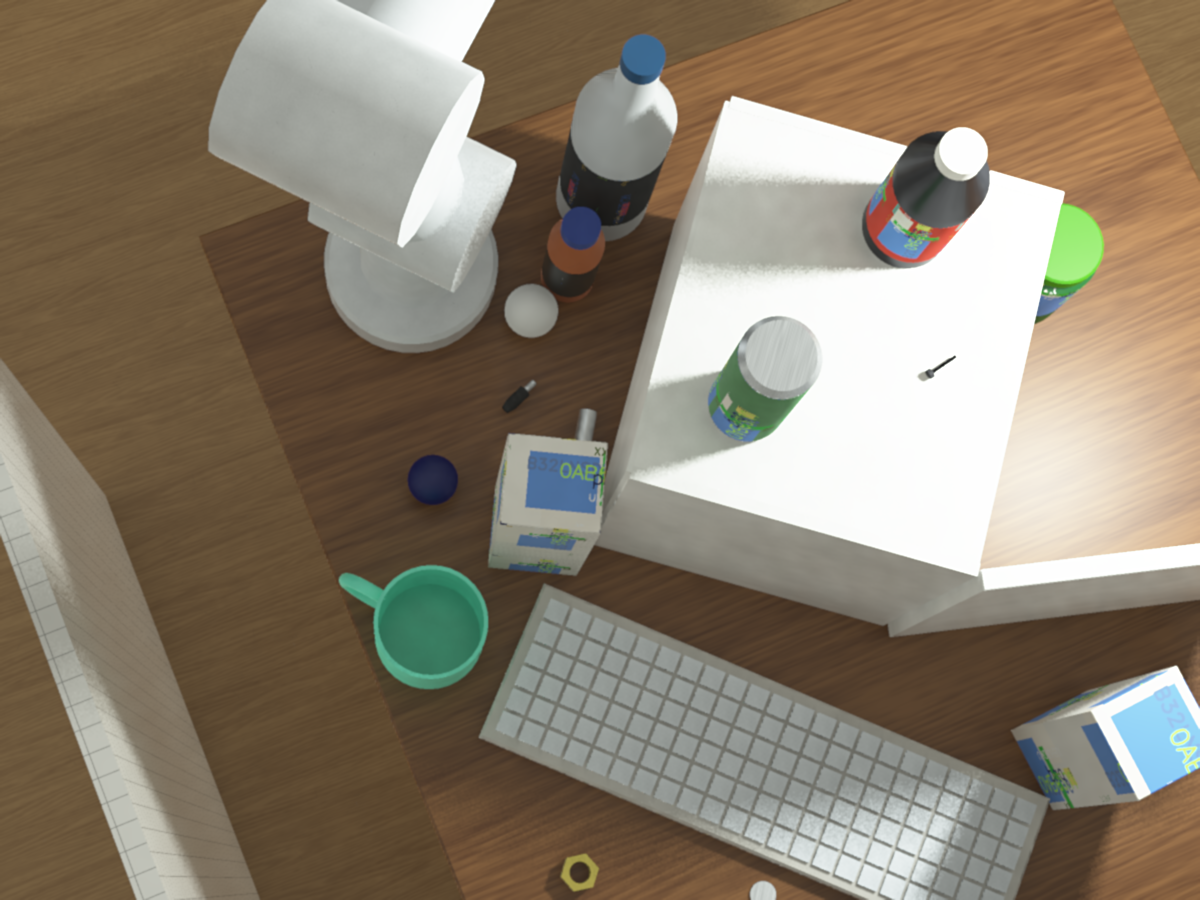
The mug seen at (x=425, y=624) sits 1.61 m from the camera.
The distance between the camera and the box seen at (x=1114, y=741) comes out to 1.45 m.
For the spot at pixel (x=286, y=152) versus the spot at pixel (x=876, y=358), the deeper object is the spot at pixel (x=876, y=358).
The distance between the camera and the keyboard seen at (x=757, y=762) comes out to 1.61 m.
From the lens, the spot at pixel (x=1045, y=339) is about 1.71 m away.
The vector from the mug seen at (x=425, y=624) to the keyboard seen at (x=757, y=762) has a length of 0.28 m.
